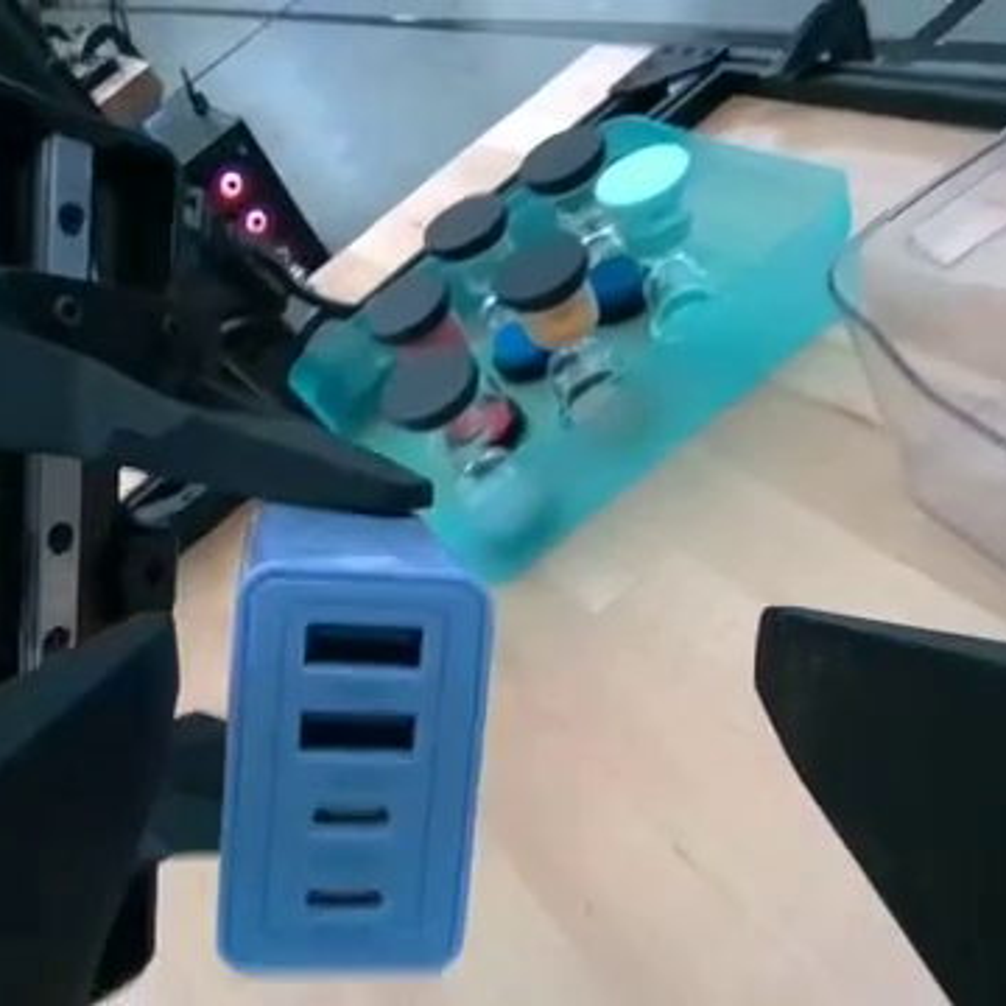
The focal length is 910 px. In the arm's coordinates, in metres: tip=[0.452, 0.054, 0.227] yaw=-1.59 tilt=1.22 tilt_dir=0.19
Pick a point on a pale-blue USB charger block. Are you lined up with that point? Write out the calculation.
Pale-blue USB charger block: pixel (356, 733)
Where the gripper would land if lowered vertically: (480, 651)
Offset right in the picture ≈ -0.011 m
Offset up in the picture ≈ -0.013 m
Picture right, in the arm's axes = (cos(yaw), sin(yaw)) = (cos(-1.59), sin(-1.59)) = (-0.019, -1.000)
Picture up, in the arm's axes = (-sin(yaw), cos(yaw)) = (1.000, -0.019)
Move = offset right · picture right + offset up · picture up = -0.011 · (-0.019, -1.000) + (-0.013) · (1.000, -0.019) = (-0.013, 0.011) m
Target = tip + move = (0.452, 0.054) + (-0.013, 0.011) = (0.439, 0.065) m
Length of the move = √((-0.013)² + 0.011²) = 0.017 m
Lined up (within 0.02 m)? 0.017 < 0.02, so yes
